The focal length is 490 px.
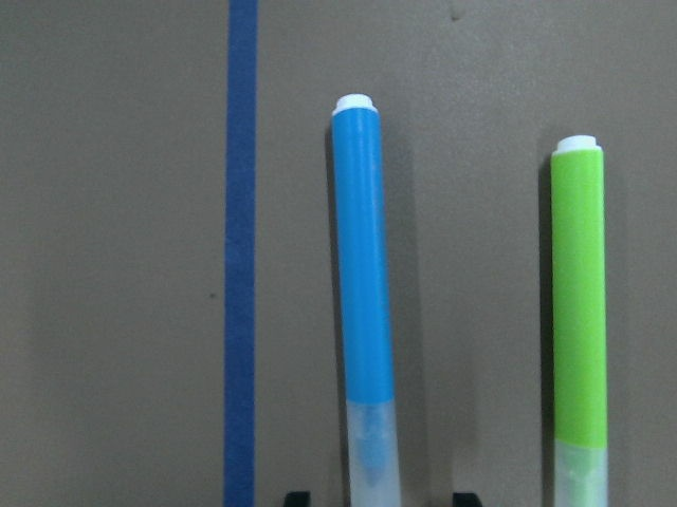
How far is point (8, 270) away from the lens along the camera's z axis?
164 mm

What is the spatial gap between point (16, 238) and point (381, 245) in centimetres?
12.3

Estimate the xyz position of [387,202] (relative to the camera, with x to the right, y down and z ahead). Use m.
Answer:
(0.017, -0.017, 0.166)

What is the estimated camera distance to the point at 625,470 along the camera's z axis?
6.36 inches

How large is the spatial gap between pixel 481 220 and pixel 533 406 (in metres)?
0.064

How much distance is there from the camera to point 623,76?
17.0cm

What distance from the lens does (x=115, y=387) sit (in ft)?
0.529

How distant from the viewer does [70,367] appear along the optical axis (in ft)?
0.530

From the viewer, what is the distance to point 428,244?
164 mm

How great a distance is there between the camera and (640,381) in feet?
0.539

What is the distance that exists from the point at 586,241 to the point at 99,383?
0.163 metres

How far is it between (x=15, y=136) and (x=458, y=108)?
15.3cm

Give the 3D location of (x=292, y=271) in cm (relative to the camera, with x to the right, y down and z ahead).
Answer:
(-1.6, 0.7, 16.4)

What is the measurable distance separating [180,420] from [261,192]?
81 millimetres

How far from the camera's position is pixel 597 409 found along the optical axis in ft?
0.489

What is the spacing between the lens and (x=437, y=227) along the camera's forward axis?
0.541ft

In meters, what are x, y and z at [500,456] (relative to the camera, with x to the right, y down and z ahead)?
(0.053, 0.067, 0.159)

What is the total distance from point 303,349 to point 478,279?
0.207 feet
